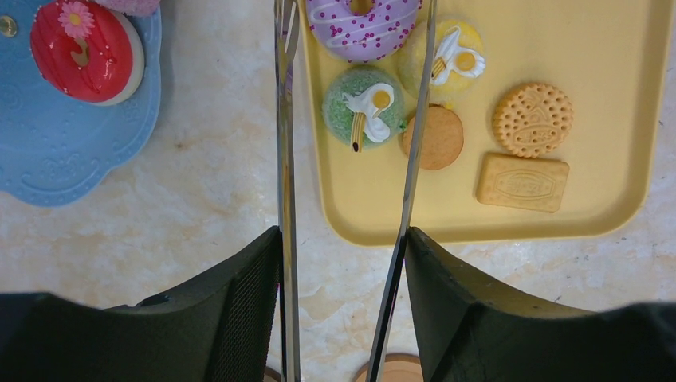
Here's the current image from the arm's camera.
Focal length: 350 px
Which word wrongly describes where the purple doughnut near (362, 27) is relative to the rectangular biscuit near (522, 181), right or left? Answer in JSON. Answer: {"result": "right"}
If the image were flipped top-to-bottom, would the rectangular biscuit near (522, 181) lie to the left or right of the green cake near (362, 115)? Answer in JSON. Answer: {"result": "right"}
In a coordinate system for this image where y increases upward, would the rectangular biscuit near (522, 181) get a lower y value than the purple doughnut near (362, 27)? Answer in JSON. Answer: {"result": "yes"}
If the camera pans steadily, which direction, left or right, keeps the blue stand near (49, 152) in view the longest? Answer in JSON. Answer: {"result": "left"}
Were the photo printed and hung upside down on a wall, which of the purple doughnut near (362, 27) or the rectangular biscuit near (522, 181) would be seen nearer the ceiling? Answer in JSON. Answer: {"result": "the rectangular biscuit"}
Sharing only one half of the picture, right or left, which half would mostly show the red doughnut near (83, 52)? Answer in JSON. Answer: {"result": "left"}
